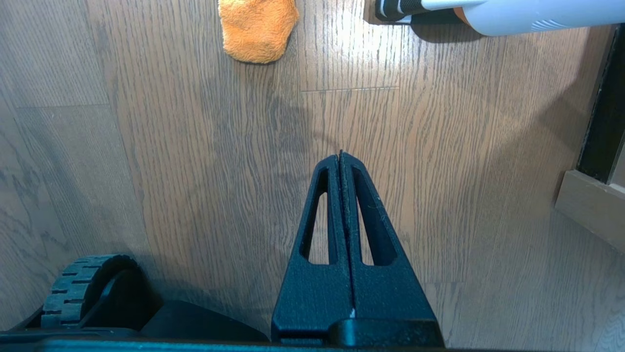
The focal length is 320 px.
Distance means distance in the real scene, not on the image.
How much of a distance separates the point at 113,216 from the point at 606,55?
0.678 metres

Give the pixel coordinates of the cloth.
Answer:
(256, 29)

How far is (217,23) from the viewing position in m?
0.378

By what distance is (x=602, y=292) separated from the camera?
450mm

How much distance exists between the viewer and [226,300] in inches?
19.79

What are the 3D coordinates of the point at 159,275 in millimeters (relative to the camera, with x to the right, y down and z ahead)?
(-245, 158, 497)

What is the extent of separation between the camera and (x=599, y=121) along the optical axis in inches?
14.52

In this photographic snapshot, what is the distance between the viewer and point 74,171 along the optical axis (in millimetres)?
456

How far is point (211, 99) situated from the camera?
0.408 metres

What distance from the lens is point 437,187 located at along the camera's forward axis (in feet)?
1.392

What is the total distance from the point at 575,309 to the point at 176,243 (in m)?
0.607

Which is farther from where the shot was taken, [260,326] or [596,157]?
[260,326]

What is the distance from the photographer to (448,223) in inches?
17.22

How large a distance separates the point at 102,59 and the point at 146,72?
58mm

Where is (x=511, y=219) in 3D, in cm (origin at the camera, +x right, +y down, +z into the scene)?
(27.1, 6.0, 43.0)

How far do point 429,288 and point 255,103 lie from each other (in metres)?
0.369
